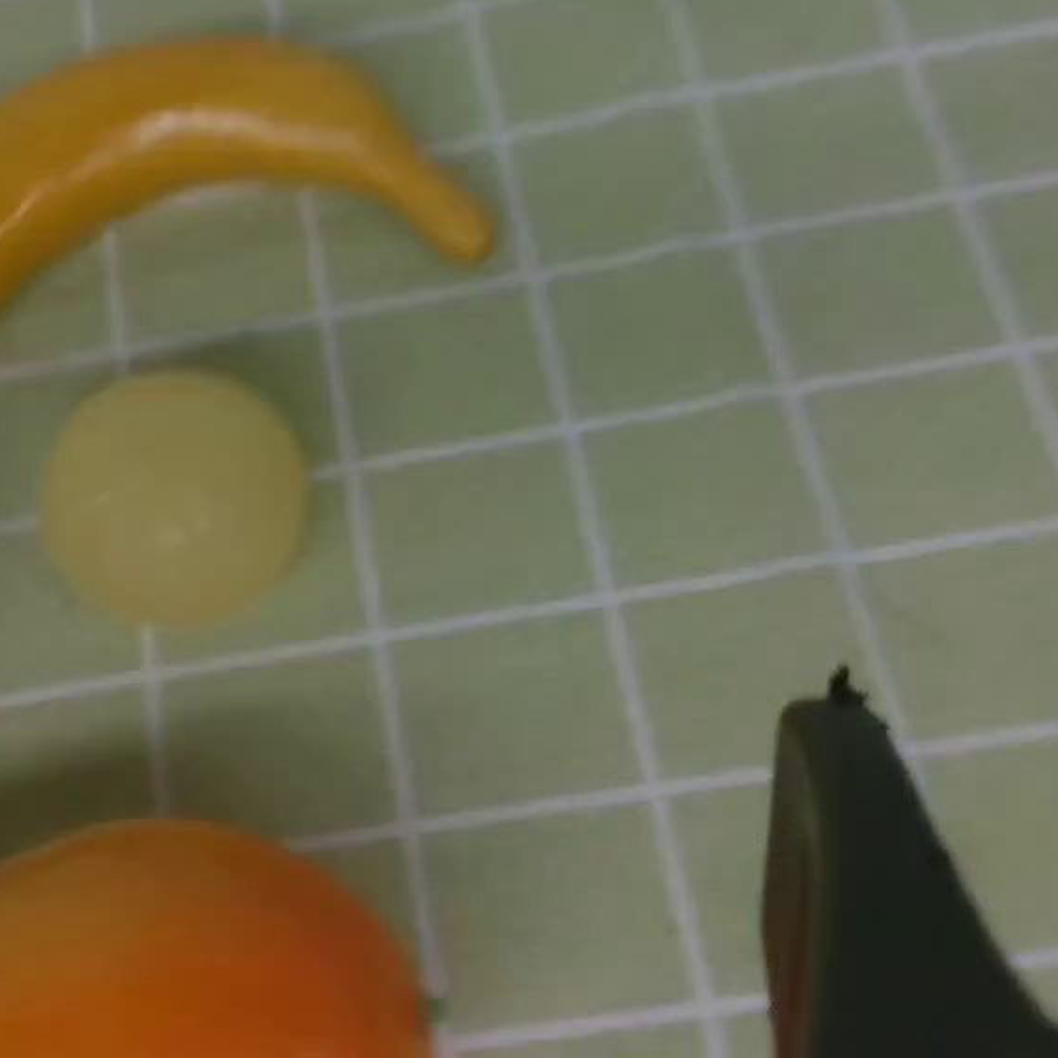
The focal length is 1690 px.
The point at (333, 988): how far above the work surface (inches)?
about 1.7 inches
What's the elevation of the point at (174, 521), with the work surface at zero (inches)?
about 1.0 inches
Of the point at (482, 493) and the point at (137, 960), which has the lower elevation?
the point at (482, 493)
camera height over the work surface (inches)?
about 12.8 inches
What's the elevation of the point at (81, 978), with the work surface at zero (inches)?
about 2.1 inches
